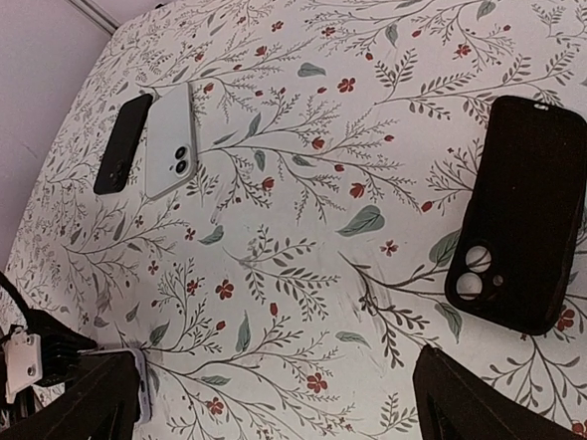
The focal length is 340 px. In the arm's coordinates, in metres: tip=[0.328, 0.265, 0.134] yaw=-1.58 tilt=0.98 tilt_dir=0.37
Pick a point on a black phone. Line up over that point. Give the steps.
Black phone: pixel (508, 274)
Spot straight below the gripper: (372, 358)
Offset right in the image ≈ 0.093 m
Offset up in the image ≈ 0.037 m
Image right, in the arm's axes = (cos(yaw), sin(yaw)) = (cos(-1.58), sin(-1.58)) = (-0.009, -1.000)
Image up, in the arm's axes = (-sin(yaw), cos(yaw)) = (1.000, -0.009)
Move = offset right × image right + offset up × image up = 0.093 × (-0.009, -1.000) + 0.037 × (1.000, -0.009) = (0.036, -0.093) m
Goal = tip + move = (0.328, 0.265) + (0.036, -0.093) = (0.364, 0.172) m
Distance to move = √(0.036² + (-0.093)²) = 0.100 m
Already lined up (within 0.02 m)? 0.100 ≥ 0.02, so no
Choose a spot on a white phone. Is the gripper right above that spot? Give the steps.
White phone: pixel (172, 153)
Spot straight below the gripper: (372, 358)
Offset right in the image ≈ -0.181 m
Offset up in the image ≈ 0.207 m
Image right, in the arm's axes = (cos(yaw), sin(yaw)) = (cos(-1.58), sin(-1.58)) = (-0.009, -1.000)
Image up, in the arm's axes = (-sin(yaw), cos(yaw)) = (1.000, -0.009)
Move = offset right × image right + offset up × image up = -0.181 × (-0.009, -1.000) + 0.207 × (1.000, -0.009) = (0.209, 0.179) m
Goal = tip + move = (0.328, 0.265) + (0.209, 0.179) = (0.537, 0.444) m
Distance to move = √(0.209² + 0.179²) = 0.275 m
Lined up (within 0.02 m)? 0.275 ≥ 0.02, so no
